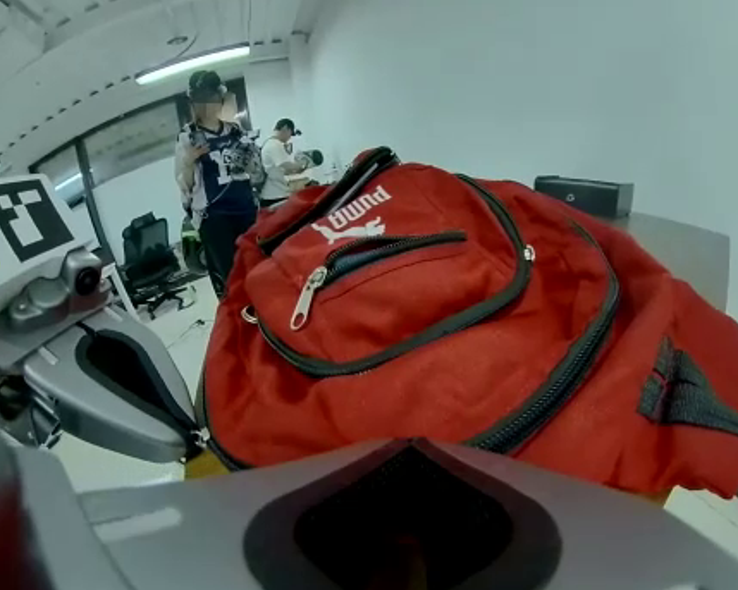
- Work out how far the red backpack at 448,332 is from the camera's viewpoint. [m] Leave out the unit.
= 0.157
- Give me the direct distance from the red backpack at 448,332 to the spot at 442,102. [m] Leave out the unit.
= 1.372
- what is distance of the spot at 573,470 to the camera
[m] Leave out the unit.
= 0.063
- How much distance separates the camera from the spot at 286,372? [m] Leave out the unit.
= 0.163
- I need to know which of the spot at 623,157 and the spot at 442,102 is farther from the camera.
= spot at 442,102
